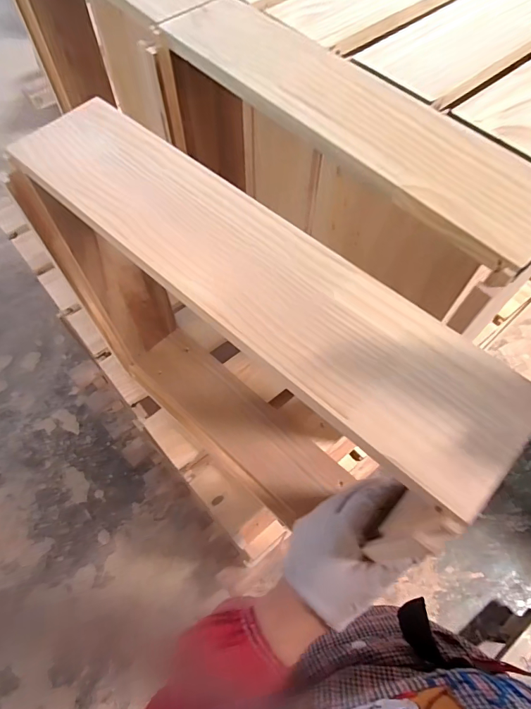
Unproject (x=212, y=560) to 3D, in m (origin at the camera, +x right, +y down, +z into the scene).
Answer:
(-0.186, 0.725, 1.295)

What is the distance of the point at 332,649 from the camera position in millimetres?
359

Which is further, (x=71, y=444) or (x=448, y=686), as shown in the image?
(x=71, y=444)

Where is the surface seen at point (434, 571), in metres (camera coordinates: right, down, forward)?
(0.532, 0.690, 1.193)

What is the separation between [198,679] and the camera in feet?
0.917

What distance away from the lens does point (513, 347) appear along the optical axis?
67.50 inches

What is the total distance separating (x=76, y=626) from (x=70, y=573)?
159mm

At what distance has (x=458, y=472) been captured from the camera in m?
0.211

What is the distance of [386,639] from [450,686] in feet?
0.411

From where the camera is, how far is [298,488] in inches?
21.35

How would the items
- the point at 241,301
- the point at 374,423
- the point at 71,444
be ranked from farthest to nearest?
the point at 71,444, the point at 241,301, the point at 374,423

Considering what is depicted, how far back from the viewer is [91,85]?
82.1cm

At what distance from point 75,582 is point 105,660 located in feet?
0.817

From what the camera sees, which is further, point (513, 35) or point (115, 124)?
point (513, 35)

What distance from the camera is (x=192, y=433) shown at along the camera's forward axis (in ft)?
1.937

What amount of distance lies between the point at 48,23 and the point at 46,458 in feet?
3.891

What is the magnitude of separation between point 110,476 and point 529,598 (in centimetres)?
141.2

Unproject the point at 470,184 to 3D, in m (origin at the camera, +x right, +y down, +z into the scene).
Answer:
(0.156, -0.127, 0.326)

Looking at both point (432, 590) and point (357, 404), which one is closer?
point (357, 404)

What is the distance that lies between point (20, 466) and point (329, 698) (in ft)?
4.862

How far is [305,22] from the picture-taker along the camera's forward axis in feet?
1.448

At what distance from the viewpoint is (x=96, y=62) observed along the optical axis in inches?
31.74

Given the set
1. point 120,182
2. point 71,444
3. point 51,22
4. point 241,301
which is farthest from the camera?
point 71,444
